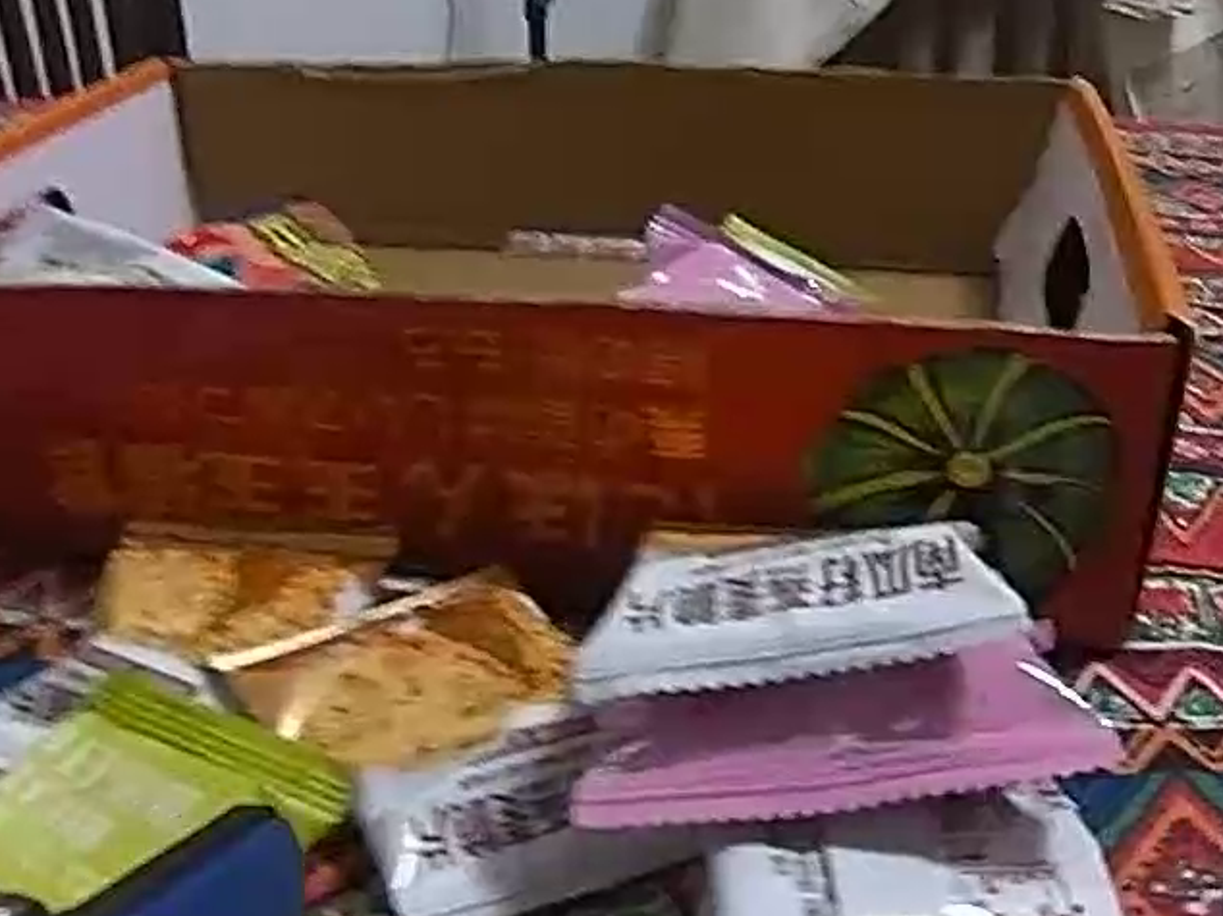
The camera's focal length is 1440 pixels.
(1) Taking depth into account, what's the distance between the cardboard box at x=483, y=407 and the pink snack packet at x=965, y=722 in cm?
Solution: 11.9 cm.
(2) I'm wondering whether the pink snack packet at x=965, y=722 is less wide than 3 cm.
Solution: Yes.
(3) Now determine: the pink snack packet at x=965, y=722 or the cardboard box at x=483, y=407, which is farther from the camera?
Solution: The cardboard box.
